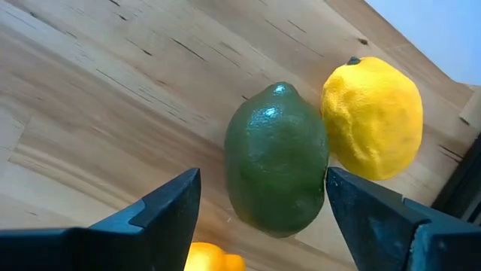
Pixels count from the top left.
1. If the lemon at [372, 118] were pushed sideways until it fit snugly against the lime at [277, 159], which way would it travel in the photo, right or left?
left
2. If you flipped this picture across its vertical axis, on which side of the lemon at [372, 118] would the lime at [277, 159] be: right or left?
right
